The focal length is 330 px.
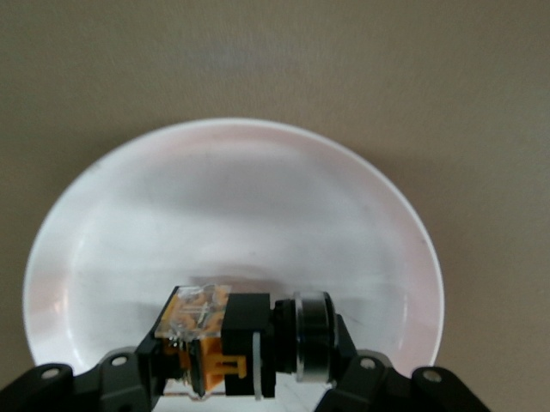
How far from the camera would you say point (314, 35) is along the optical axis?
0.137m

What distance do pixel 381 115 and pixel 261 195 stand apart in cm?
6.3

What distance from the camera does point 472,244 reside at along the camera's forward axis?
0.162m

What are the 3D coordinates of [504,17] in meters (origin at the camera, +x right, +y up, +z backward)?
(0.094, 0.079, -0.137)

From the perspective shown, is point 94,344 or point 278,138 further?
point 94,344

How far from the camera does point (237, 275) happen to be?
160 millimetres

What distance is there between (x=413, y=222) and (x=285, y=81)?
0.080m

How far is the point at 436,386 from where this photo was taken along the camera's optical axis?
0.322 feet

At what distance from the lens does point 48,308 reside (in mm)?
148

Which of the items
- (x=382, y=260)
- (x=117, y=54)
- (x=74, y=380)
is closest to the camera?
(x=74, y=380)

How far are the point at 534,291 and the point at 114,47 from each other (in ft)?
0.751

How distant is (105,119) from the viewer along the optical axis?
0.466 feet

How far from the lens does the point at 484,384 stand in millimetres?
181

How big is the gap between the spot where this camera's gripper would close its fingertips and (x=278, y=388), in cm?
4.0

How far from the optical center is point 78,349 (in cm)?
15.9

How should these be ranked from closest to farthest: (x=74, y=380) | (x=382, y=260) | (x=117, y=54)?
(x=74, y=380)
(x=117, y=54)
(x=382, y=260)

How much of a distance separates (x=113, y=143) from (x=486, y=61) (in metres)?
0.165

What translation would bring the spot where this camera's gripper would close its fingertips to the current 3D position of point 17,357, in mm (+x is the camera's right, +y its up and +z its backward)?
(-121, -17, -4)

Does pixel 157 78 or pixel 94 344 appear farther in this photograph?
pixel 94 344

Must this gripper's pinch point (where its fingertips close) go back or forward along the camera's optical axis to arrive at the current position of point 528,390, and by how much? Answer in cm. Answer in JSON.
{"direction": "forward", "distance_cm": 1.9}

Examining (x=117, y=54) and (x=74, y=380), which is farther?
(x=117, y=54)

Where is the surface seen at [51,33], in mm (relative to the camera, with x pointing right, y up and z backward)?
(-91, 71, -133)

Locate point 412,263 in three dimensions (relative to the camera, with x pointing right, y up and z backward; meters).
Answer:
(0.061, -0.025, -0.149)

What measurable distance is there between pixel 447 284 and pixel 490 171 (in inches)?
2.31

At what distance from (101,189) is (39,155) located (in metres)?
0.036

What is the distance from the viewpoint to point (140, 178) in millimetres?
143

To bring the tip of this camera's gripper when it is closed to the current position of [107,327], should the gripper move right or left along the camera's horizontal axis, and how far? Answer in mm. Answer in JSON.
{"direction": "left", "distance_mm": 73}
